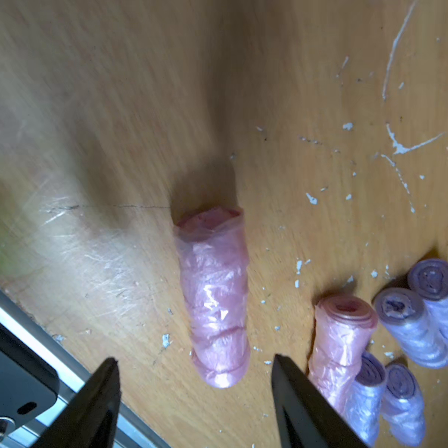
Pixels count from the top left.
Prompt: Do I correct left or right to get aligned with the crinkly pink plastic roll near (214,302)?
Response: Right.

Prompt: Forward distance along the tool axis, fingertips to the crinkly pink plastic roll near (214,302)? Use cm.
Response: Roughly 4.2 cm.

